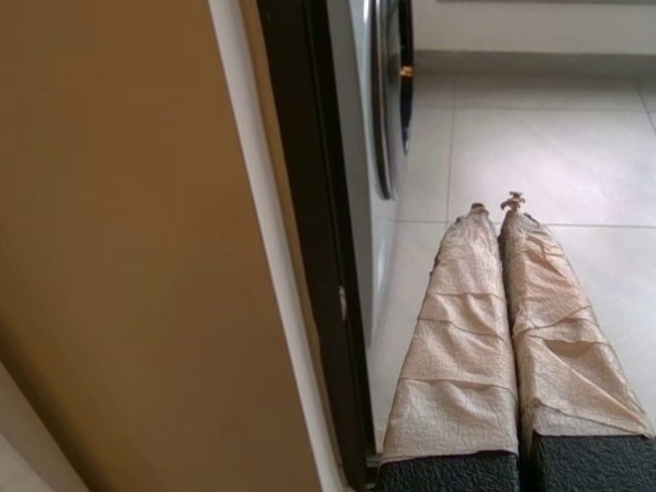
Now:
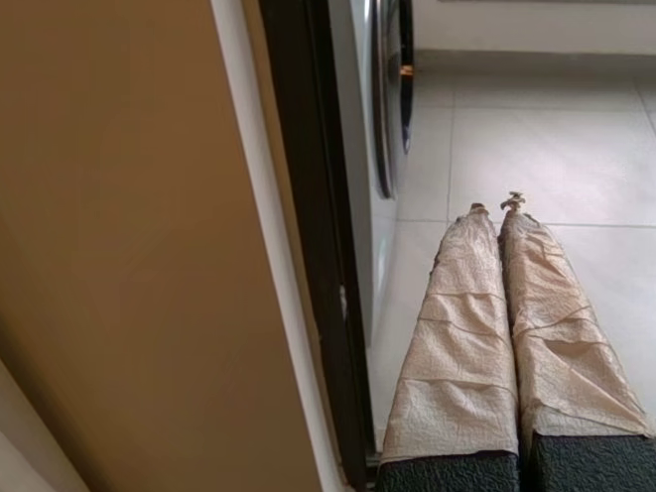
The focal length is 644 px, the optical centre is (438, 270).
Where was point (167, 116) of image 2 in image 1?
[165, 118]
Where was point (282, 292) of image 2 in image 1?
[281, 293]
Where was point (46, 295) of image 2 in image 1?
[45, 297]
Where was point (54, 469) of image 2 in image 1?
[54, 471]
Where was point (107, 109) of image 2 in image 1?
[106, 112]
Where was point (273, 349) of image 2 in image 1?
[272, 351]
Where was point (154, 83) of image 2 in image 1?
[152, 86]
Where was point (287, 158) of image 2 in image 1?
[286, 159]
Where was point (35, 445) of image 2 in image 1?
[35, 447]
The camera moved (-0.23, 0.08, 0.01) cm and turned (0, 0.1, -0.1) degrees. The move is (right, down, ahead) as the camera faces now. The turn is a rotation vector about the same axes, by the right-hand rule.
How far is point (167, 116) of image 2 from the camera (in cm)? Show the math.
In image 1: (165, 118)
Lens distortion: small
With the camera's turn undone = (165, 118) rotated by (0, -0.1, 0.1) degrees = (164, 117)
Parallax in x = 164 - 167 = -3 px, too small to triangulate
Depth by eye ~ 46.1 cm
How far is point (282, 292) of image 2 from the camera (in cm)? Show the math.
In image 1: (281, 293)
Lens distortion: small
With the camera's turn undone = (281, 293) rotated by (0, -0.1, 0.1) degrees = (280, 293)
Parallax in x = 280 - 282 = -2 px, too small to triangulate
Depth by eye ~ 60.1 cm
